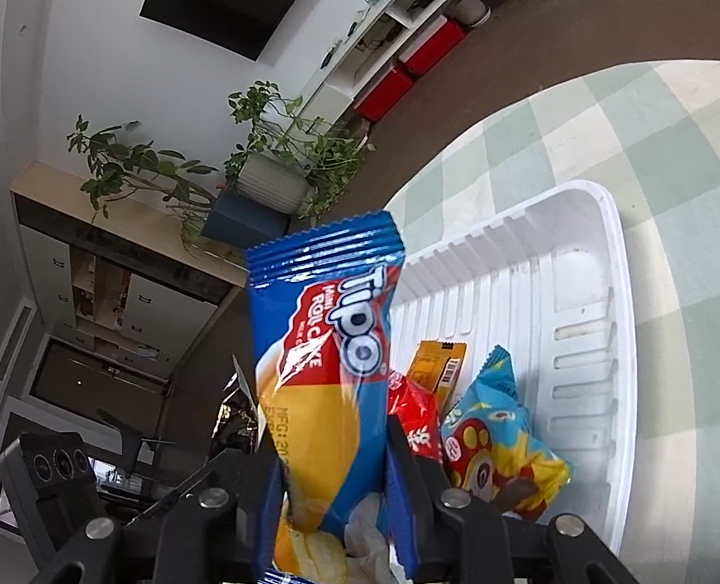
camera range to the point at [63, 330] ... 444 centimeters.
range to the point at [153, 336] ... 430 centimeters.
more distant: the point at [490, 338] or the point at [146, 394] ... The point at [146, 394].
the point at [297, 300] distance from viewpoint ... 10 centimeters.
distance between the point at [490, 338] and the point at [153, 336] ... 489 centimeters.
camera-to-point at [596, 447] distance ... 14 centimeters.
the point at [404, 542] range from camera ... 7 centimeters.
